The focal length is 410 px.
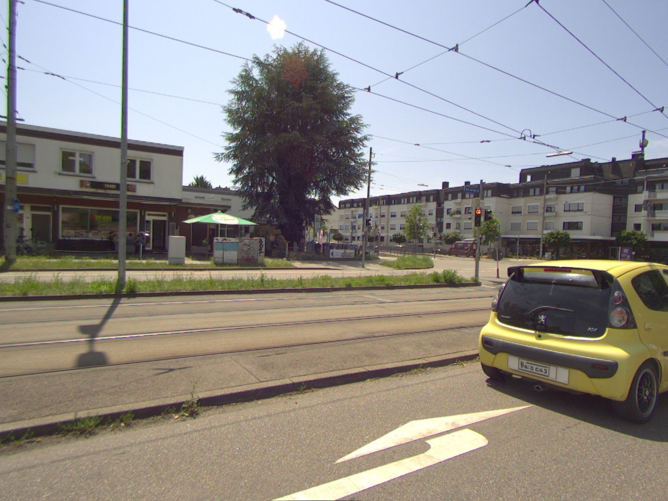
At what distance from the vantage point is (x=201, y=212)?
101 ft

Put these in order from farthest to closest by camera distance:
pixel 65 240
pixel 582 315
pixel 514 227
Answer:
pixel 514 227, pixel 65 240, pixel 582 315

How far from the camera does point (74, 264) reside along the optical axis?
1785cm

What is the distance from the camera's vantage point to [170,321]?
6983mm

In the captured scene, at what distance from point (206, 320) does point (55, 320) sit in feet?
8.04

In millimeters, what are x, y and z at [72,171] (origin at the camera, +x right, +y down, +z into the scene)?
(-15281, -4412, 23503)

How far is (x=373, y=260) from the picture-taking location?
30.5 m

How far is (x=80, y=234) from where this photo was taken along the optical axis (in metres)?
25.4

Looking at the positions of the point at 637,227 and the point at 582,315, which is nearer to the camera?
the point at 582,315

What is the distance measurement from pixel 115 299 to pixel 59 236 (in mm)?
20142

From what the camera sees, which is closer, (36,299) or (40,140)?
(36,299)

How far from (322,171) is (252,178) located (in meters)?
6.19

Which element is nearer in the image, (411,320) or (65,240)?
(411,320)

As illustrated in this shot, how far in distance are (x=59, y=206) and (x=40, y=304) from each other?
82.9ft

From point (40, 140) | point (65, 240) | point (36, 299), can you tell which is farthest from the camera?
point (65, 240)

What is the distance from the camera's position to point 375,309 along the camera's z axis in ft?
30.0

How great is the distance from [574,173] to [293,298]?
235 feet

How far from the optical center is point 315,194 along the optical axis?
36.5m

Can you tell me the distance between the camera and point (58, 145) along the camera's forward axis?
75.5 ft

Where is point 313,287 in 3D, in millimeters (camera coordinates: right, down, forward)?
(-620, 1079, 12310)

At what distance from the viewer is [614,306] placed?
396cm

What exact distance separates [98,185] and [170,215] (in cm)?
523

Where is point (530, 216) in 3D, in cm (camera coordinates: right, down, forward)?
(3304, -556, 7054)
